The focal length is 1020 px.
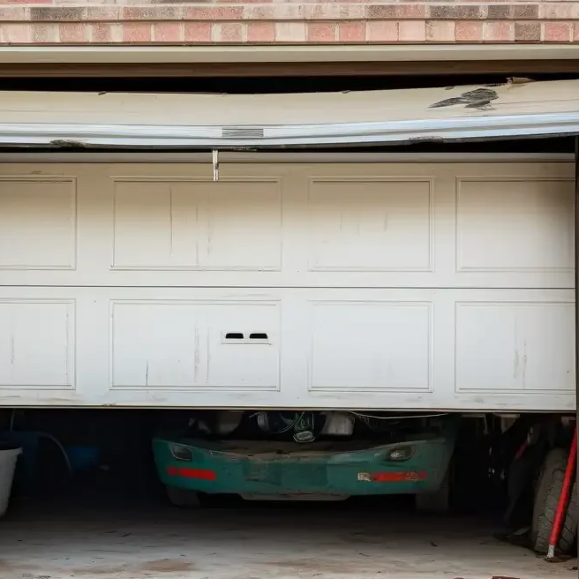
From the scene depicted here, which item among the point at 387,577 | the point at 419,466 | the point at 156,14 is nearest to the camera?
the point at 156,14

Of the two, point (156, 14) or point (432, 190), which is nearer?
point (156, 14)

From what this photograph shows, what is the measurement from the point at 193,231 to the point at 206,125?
0.78 meters

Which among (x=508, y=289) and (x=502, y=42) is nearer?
(x=502, y=42)

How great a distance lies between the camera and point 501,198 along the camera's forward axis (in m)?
6.05

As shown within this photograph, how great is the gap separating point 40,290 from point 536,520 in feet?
11.9

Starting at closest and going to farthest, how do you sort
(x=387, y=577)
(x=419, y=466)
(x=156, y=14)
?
1. (x=156, y=14)
2. (x=387, y=577)
3. (x=419, y=466)

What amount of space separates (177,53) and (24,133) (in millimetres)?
964

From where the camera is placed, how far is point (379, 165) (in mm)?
6065

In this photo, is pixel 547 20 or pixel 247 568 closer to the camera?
pixel 547 20

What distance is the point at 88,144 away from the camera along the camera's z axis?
5.47 meters

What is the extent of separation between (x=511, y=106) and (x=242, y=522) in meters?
3.96

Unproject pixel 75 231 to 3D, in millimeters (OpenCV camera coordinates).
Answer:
(-1263, -340, 6019)

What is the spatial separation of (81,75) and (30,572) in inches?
118

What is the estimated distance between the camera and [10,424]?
9.24 meters

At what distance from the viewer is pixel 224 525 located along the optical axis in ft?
25.2

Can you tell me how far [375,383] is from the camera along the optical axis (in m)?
6.09

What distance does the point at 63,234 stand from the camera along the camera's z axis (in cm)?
602

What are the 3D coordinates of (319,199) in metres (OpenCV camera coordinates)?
(0.18, -0.53, 6.07)

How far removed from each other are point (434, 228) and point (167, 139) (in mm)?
1669

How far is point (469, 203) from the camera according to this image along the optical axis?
6.04 m

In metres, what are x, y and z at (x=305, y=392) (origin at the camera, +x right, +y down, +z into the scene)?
(0.10, 0.62, 6.09)

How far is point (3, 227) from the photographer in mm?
6003
